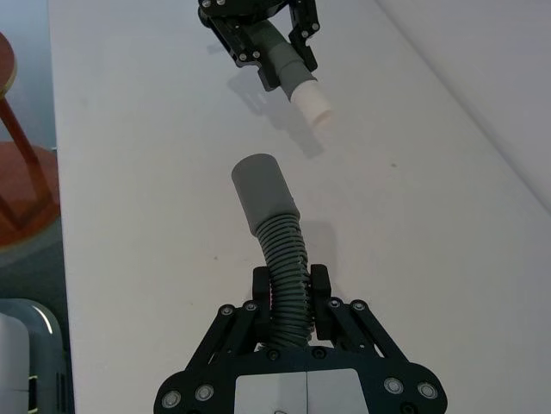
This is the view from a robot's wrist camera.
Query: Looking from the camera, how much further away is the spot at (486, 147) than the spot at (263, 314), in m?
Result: 0.283 m
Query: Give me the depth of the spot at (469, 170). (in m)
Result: 0.401 m
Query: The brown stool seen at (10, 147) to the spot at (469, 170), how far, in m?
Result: 0.978 m
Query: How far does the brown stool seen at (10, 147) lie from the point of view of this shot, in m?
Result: 0.816 m
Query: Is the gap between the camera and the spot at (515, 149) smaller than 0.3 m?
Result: no
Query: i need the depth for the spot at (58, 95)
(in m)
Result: 0.320 m
